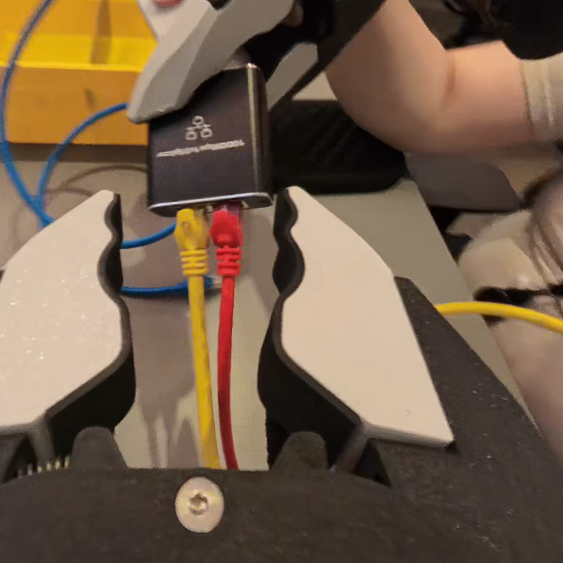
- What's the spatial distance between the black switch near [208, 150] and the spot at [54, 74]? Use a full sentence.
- The straight-line distance between the black switch near [208, 150] and the spot at [54, 74] is 9.1 in.
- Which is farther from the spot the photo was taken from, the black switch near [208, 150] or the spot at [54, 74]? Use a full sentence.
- When the black switch near [208, 150] and the spot at [54, 74] are compared by camera distance, the farther is the spot at [54, 74].
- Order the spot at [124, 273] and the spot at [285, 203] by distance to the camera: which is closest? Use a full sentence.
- Of the spot at [124, 273] and the spot at [285, 203], the camera is closer to the spot at [285, 203].
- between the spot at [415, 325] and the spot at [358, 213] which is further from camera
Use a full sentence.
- Between the spot at [358, 213] and the spot at [415, 325], the one that lies farther from the camera is the spot at [358, 213].
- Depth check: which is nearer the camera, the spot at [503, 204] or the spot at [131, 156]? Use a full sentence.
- From the camera's viewpoint, the closer of the spot at [503, 204] and the spot at [131, 156] is the spot at [131, 156].
